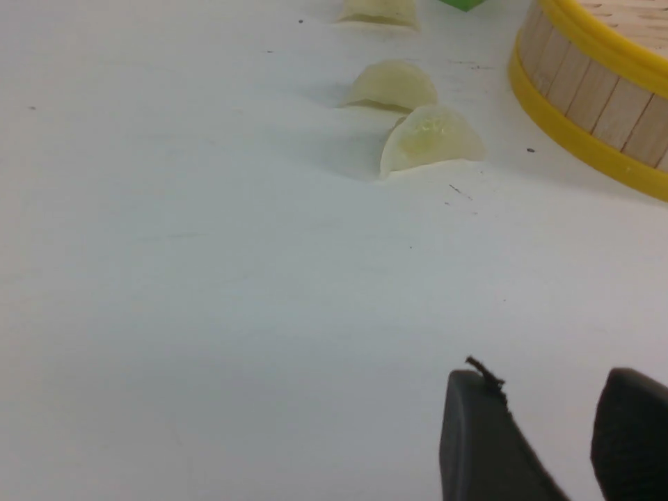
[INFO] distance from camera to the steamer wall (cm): 34.4
